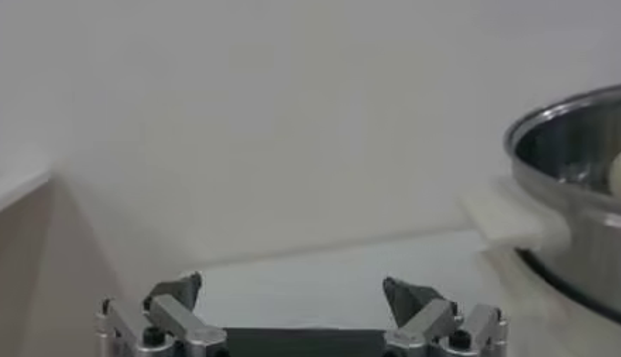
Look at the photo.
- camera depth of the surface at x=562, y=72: 615 millimetres.
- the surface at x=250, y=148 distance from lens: 667 millimetres.
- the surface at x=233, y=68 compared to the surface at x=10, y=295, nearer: The surface at x=233, y=68.
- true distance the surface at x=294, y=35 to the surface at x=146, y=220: 359 millimetres.
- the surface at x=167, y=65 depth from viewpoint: 642 millimetres.
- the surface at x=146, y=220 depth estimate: 710 millimetres.
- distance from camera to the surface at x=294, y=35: 621 millimetres.
